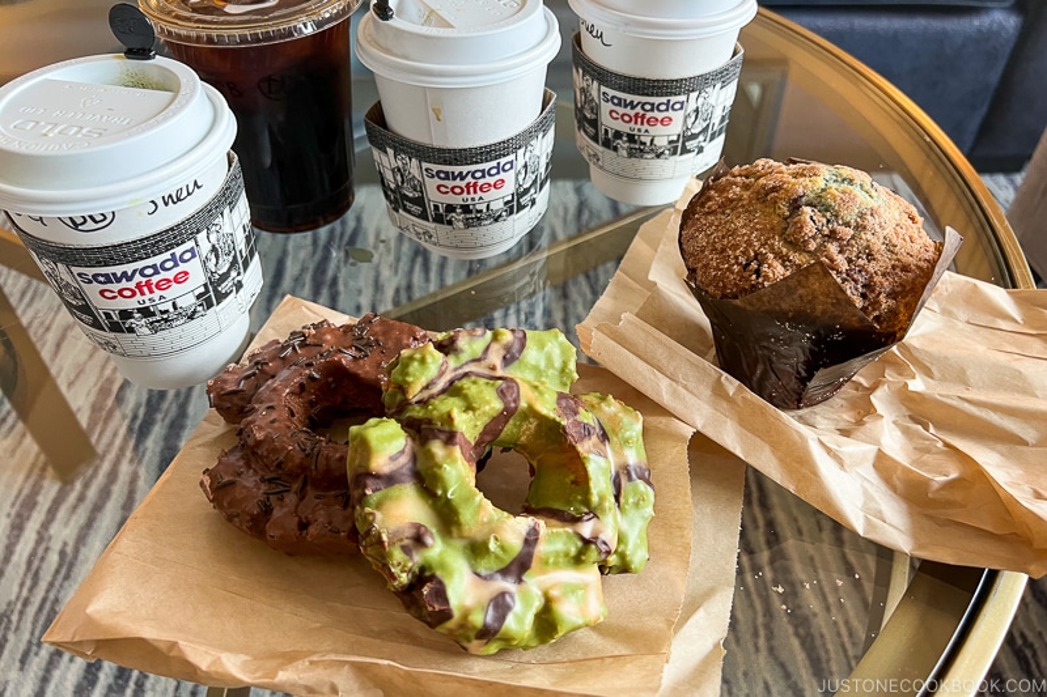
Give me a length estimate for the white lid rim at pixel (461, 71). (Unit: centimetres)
Approximately 8.0 cm

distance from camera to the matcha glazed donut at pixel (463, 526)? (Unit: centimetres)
Approximately 45.4 cm

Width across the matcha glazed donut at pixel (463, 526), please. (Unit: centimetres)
Approximately 10.8 cm

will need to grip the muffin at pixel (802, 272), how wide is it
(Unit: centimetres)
Approximately 9.8 cm

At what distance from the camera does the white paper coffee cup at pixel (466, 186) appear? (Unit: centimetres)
Approximately 60.0 cm

